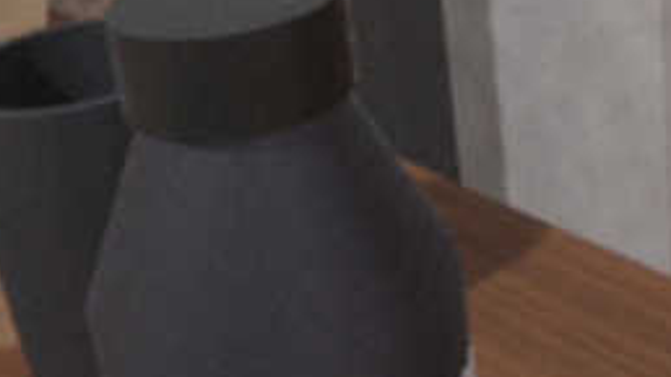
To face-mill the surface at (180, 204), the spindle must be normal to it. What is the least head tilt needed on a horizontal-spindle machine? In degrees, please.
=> 25
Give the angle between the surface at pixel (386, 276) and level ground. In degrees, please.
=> 65
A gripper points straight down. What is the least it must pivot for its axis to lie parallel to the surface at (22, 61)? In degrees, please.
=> 2
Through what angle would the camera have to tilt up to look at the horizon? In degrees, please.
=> 27
